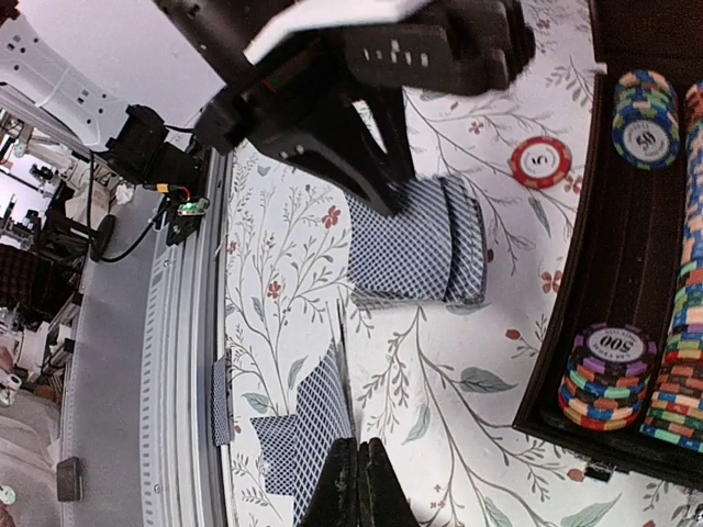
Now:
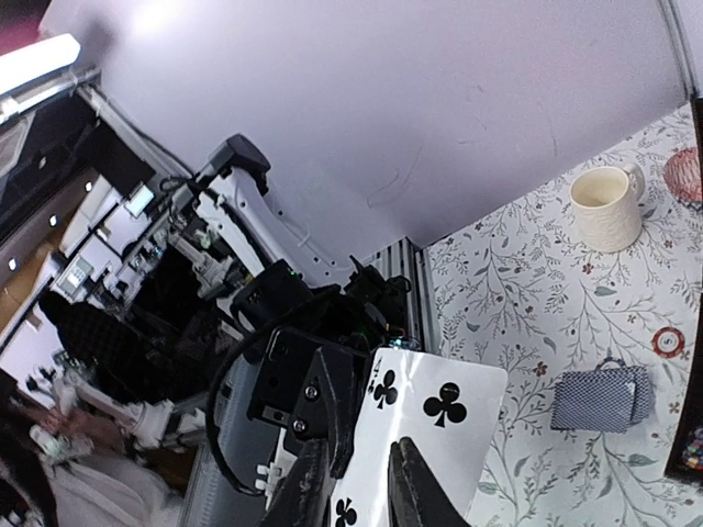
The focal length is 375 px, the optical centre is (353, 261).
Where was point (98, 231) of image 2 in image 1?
[0, 166]
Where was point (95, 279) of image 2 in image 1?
[3, 216]
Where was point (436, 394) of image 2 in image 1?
moved
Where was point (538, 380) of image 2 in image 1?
[327, 234]
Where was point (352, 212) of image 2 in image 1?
[158, 67]
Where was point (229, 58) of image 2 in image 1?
out of view
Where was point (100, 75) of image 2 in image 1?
out of view
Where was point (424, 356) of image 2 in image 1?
moved
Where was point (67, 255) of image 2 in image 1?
out of view
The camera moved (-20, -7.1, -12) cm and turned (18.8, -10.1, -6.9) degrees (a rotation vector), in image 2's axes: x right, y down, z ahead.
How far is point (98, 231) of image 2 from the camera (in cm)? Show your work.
Same point in image 1: (0, 166)
Lens distortion: too large to triangulate
Depth ≈ 330.2 cm
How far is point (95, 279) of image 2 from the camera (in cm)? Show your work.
Same point in image 1: (3, 216)
Lens distortion: too large to triangulate
Depth ≈ 300.2 cm
